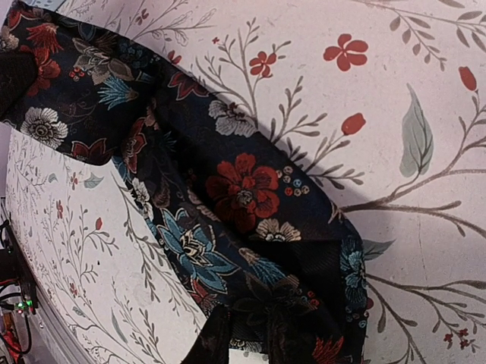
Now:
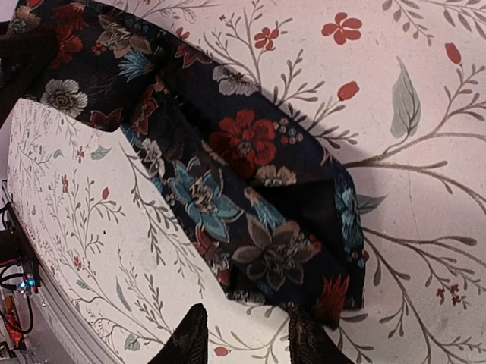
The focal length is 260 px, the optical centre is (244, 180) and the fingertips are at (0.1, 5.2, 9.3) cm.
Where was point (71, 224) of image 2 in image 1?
[66, 251]
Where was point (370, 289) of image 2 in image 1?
[374, 336]
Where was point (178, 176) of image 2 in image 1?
[166, 224]
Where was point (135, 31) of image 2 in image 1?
[126, 56]
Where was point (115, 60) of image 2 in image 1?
[94, 86]
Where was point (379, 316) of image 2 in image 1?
[383, 362]
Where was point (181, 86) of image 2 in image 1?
[174, 120]
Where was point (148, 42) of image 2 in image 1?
[129, 68]
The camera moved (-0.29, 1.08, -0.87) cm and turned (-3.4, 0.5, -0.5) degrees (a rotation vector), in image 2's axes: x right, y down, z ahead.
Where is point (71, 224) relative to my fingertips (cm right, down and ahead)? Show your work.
Match in image 1: (66, 251)
Lens distortion: too large to triangulate
Depth ~ 20.6 cm
Right of the camera ~ -16.3 cm
Down from the camera ~ 4.2 cm
From the fingertips = (right, down, depth) - fingertips = (-16.3, 4.2, 20.6) - (0.1, 5.2, 9.3) = (-16.4, -1.0, 11.3) cm
Between the fingers? no
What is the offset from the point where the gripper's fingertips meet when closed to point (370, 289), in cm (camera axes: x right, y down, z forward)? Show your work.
Match in image 1: (374, 336)
Lens distortion: too large to triangulate
Depth ~ 9.0 cm
Right of the camera ~ 5.1 cm
Down from the camera ~ 4.4 cm
From the fingertips = (right, down, depth) - fingertips = (5.1, 4.4, 9.0) - (0.1, 5.2, 9.3) = (5.0, -0.8, -0.3) cm
Between the fingers? maybe
